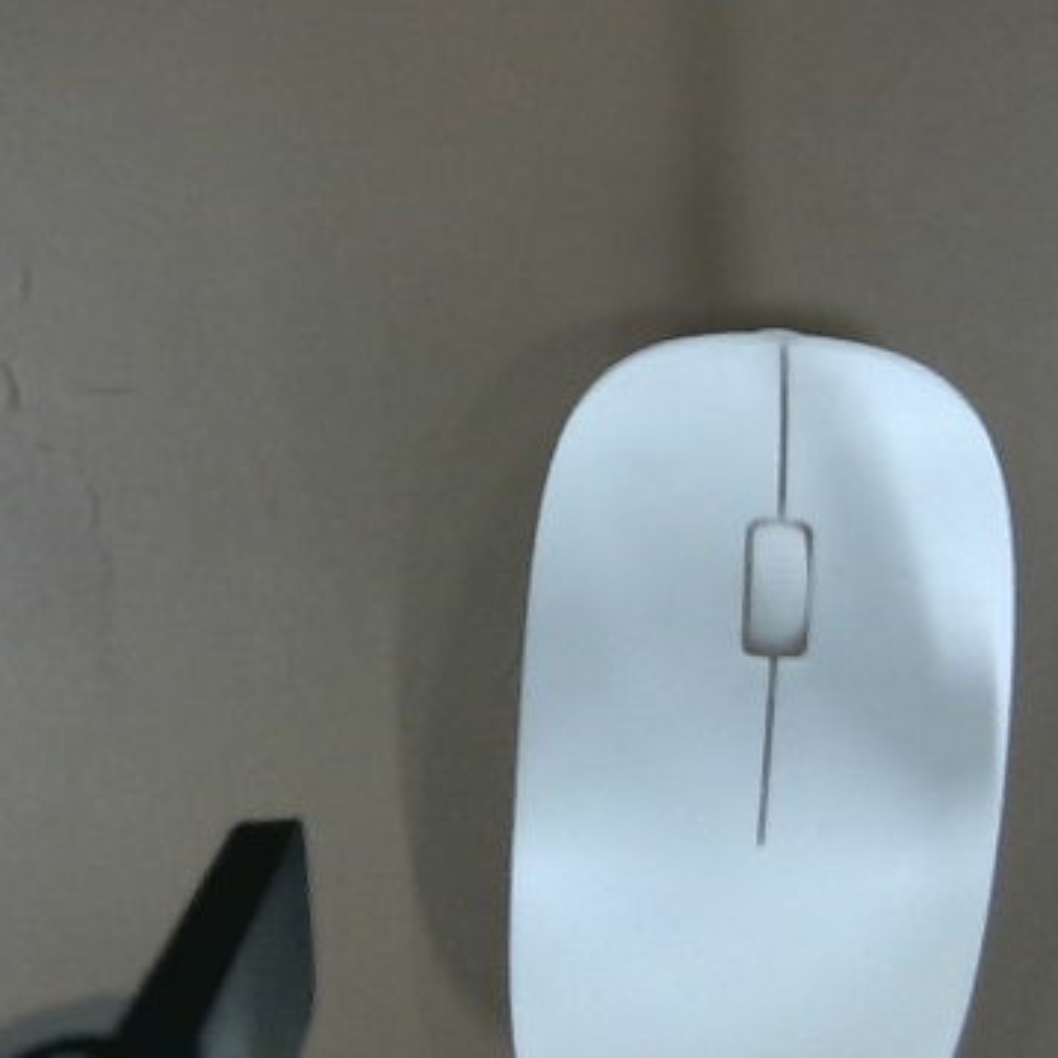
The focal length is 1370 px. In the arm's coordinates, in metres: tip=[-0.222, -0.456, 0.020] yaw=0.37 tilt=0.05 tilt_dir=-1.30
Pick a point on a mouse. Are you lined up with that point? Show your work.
Mouse: pixel (769, 622)
Spot straight below the gripper: (710, 798)
Gap right in the image ≈ 0.008 m
Gap up in the image ≈ 0.023 m
Image right, in the arm's axes = (cos(yaw), sin(yaw)) = (cos(0.37), sin(0.37)) = (0.932, 0.362)
Image up, in the arm's axes = (-sin(yaw), cos(yaw)) = (-0.362, 0.932)
Move = gap right × image right + gap up × image up = 0.008 × (0.932, 0.362) + 0.023 × (-0.362, 0.932) = (-0.001, 0.024) m
Goal = tip + move = (-0.222, -0.456) + (-0.001, 0.024) = (-0.223, -0.432) m
Distance to move = √((-0.001)² + 0.024²) = 0.024 m
Lined up (within 0.02 m)? 0.024 ≥ 0.02, so no
